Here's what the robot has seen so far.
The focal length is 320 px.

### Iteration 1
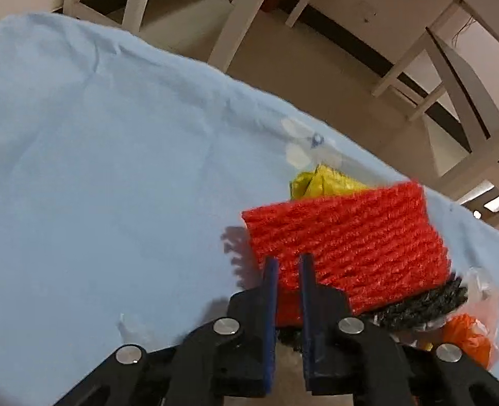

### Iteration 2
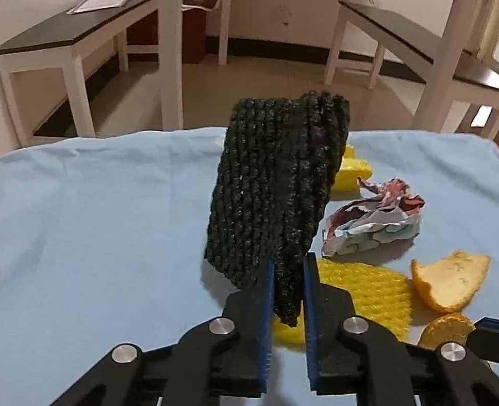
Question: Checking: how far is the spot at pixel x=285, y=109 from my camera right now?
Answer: 5.1 inches.

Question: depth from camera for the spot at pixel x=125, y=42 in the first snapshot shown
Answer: 6.8 inches.

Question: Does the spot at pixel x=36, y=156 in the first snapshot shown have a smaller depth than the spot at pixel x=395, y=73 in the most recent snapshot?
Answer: Yes.

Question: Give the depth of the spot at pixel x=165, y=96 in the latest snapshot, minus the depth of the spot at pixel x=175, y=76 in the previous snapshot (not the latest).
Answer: 18.3 inches.

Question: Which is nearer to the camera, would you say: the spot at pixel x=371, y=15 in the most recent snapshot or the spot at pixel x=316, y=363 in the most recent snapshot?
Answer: The spot at pixel x=316, y=363 in the most recent snapshot.

